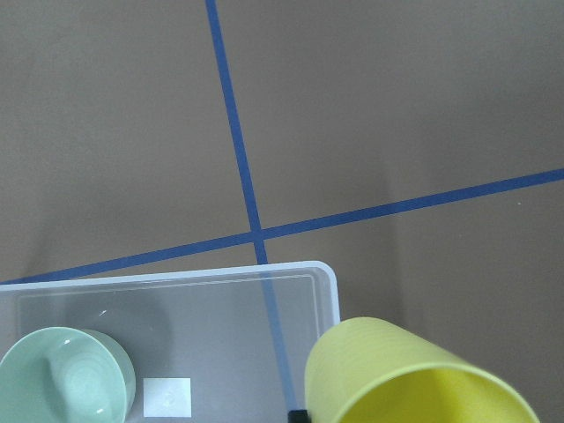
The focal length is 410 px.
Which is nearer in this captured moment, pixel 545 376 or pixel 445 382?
pixel 445 382

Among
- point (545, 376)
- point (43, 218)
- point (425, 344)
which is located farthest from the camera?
point (43, 218)

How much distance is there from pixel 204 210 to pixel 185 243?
0.04m

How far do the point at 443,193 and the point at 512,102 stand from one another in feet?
0.35

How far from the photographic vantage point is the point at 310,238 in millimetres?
380

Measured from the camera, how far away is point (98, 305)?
1.277ft

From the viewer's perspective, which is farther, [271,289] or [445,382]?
[271,289]

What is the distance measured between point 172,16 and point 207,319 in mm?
299

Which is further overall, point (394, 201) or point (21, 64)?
point (21, 64)

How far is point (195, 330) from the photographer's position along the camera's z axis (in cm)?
38.0

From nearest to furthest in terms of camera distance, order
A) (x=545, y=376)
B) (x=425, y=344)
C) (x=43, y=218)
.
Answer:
(x=425, y=344), (x=545, y=376), (x=43, y=218)

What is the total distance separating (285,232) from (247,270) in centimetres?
10.4

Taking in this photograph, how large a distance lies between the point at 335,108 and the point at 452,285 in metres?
0.19

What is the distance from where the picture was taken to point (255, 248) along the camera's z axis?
0.38 meters

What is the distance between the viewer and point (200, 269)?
0.39 m

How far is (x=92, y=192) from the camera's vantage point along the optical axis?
15.71 inches

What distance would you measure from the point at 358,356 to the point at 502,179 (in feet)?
0.91

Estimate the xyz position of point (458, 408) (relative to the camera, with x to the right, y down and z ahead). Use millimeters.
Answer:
(83, 92, 193)

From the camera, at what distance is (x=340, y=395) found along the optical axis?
0.15m

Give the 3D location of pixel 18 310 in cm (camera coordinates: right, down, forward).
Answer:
(-25.6, 9.4, 39.5)

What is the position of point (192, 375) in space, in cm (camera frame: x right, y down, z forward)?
(-8.3, 14.9, 37.7)

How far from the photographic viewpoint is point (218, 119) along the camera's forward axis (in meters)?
0.40

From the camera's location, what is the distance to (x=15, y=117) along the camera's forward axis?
41.2 cm
